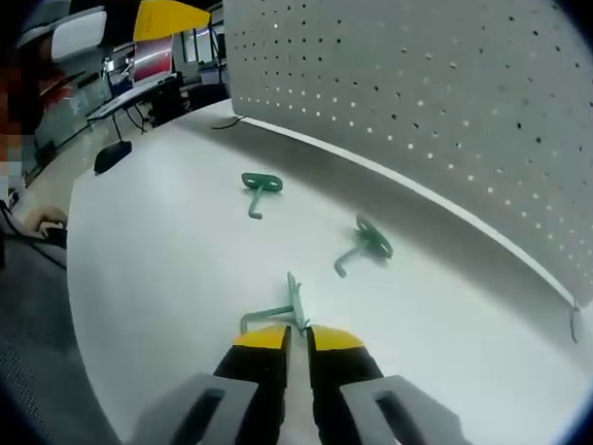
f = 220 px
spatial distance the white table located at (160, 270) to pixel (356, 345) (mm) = 163
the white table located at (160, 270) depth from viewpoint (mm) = 158
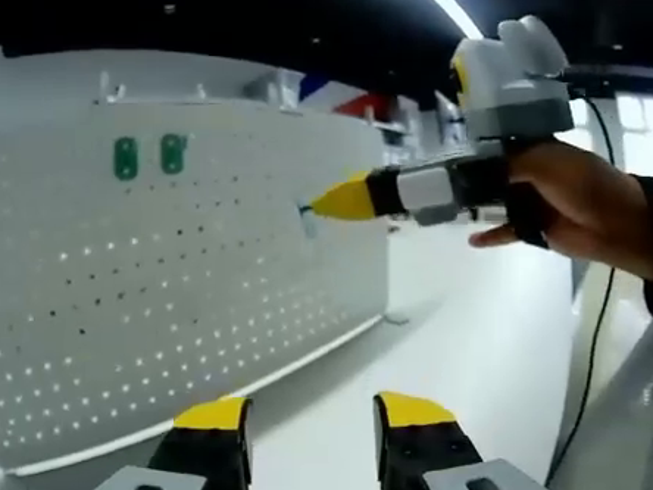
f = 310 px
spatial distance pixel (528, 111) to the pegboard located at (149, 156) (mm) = 323
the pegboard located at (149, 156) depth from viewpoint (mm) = 273
